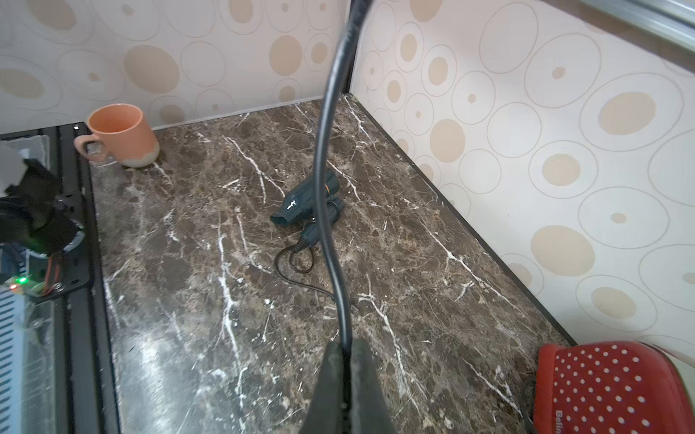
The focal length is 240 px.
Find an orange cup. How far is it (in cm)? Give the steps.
Position in the image: (117, 122)
Endpoints: (114, 158), (123, 103)
Size in the image = sqrt((123 - 114)^2 + (158 - 103)^2) = 56 px
Physical size: about 10.8 cm
Depth = focal length * physical size / size in the image = 240 * 10.8 / 56 = 46.3 cm
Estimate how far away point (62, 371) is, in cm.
33.5
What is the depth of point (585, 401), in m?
0.35
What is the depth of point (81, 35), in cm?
48.0
